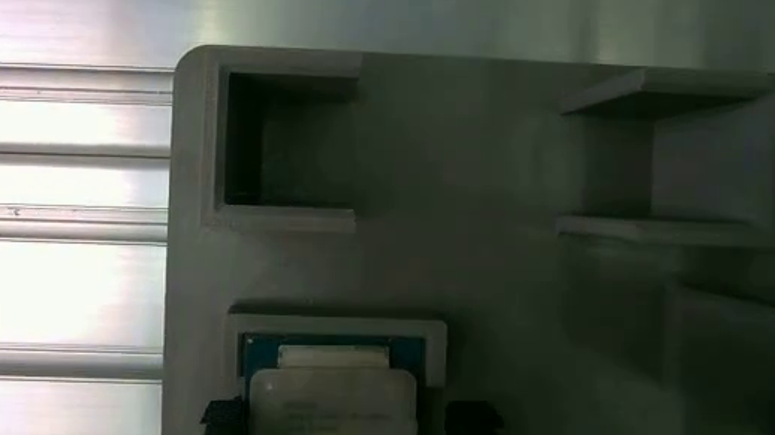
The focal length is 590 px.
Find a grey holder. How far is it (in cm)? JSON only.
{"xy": [687, 147], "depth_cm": 15.0}
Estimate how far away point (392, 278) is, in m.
0.164
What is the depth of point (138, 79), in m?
0.167
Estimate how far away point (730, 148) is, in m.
0.135
